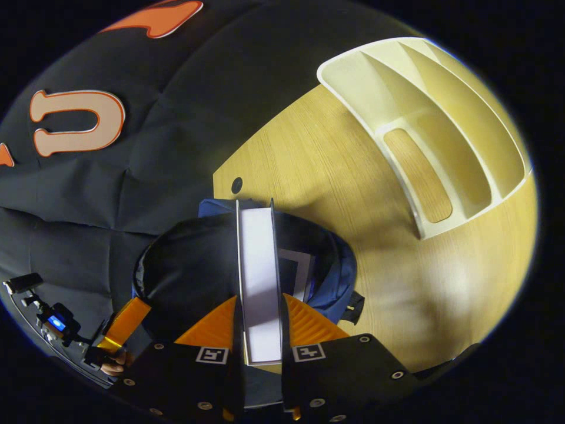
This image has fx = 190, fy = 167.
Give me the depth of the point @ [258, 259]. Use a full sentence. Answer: The point @ [258, 259] lies at roughly 16.2 centimetres from the camera.
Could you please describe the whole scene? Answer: A fisheye view looks past a gripper with orange fingers and black-and-white square markers, which has a narrow white object with dark edges between its fingers. Beneath it is a dark blue and black fabric item, and to the right a cream-coloured holder with several compartments rests on a light wooden surface. Black fabric bearing large orange-edged lettering covers the left side of the view.
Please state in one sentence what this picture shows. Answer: The picture shows a gripper holding a narrow white object with dark edges above a dark blue and black fabric item, beside a light wooden surface with a cream-coloured divided holder on it.
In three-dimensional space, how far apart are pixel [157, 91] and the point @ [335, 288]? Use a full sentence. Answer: In the real scene, pixel [157, 91] and the point @ [335, 288] are separated by 54.8 centimetres, point to point.
